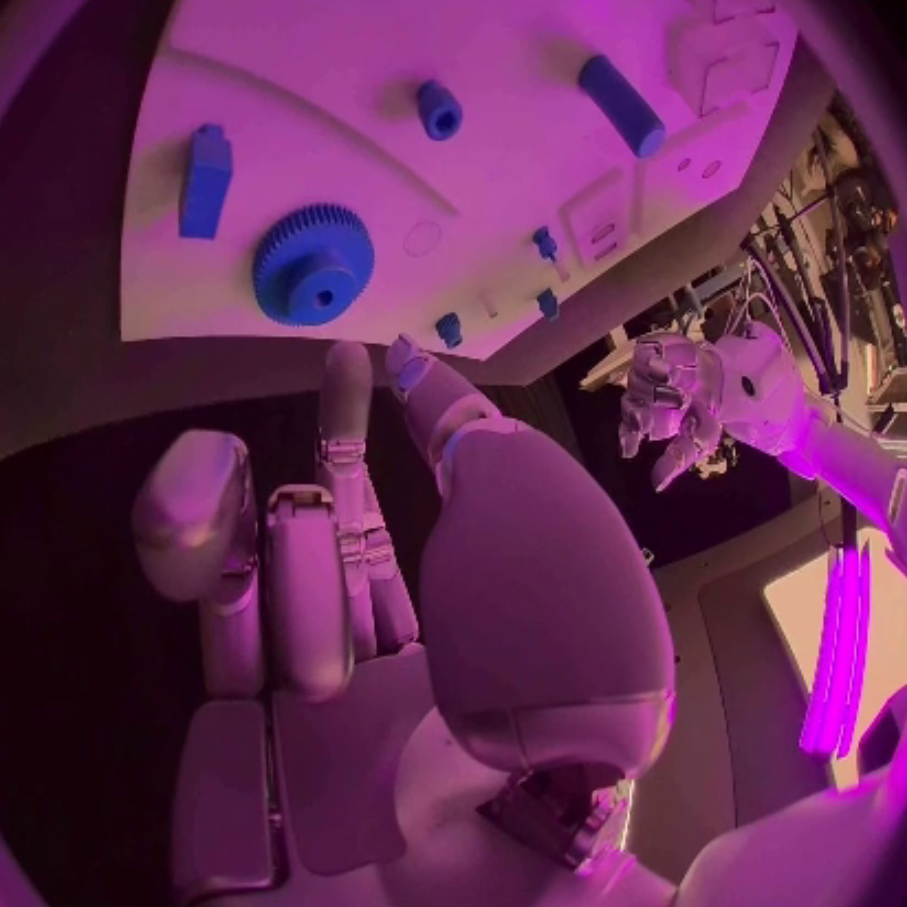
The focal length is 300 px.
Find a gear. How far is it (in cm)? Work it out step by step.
Pixel: (313, 260)
Endpoints: (312, 205), (312, 324)
Span in the image = 324 − 205 = 119 px
Actual span ≈ 4.5 cm
Distance from the camera = focal length × actual span ÷ span in the image = 300 × 4.5 ÷ 119 = 11.3 cm
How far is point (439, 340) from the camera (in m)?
0.273
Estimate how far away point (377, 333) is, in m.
0.214
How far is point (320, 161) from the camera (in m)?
0.081
